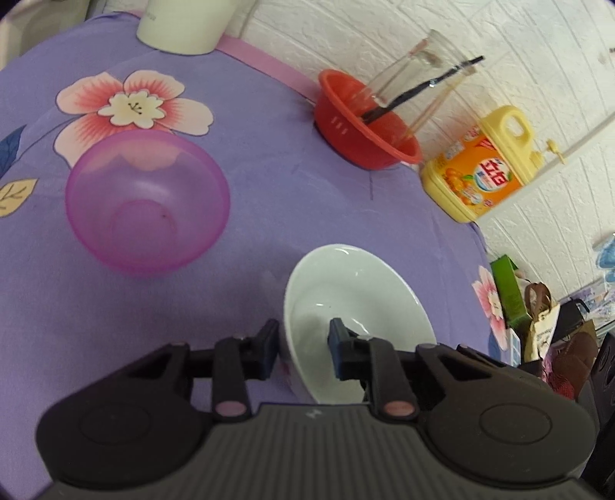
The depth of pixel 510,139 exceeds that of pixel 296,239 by 4.7 in.
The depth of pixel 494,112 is 14.5 in.
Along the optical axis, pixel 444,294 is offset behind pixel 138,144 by 8.0 in.
